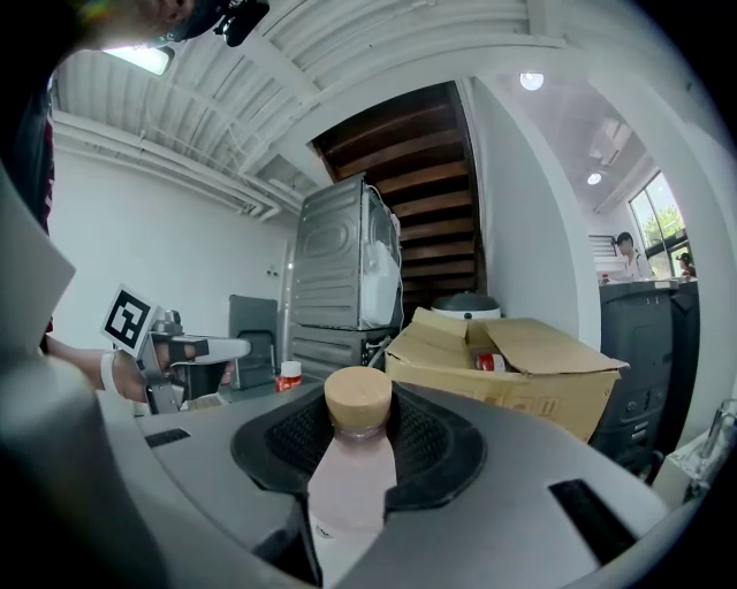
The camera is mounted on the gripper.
**Depth estimate for the surface at (228, 276), please. I need it in feet.**
5.8 ft

**Tell me the distance from the viewpoint to the surface at (508, 159). I need it in feet.**
2.2 ft

**In terms of depth, which comes first from the camera: the surface at (313, 205) or the surface at (250, 282)?**
the surface at (313, 205)

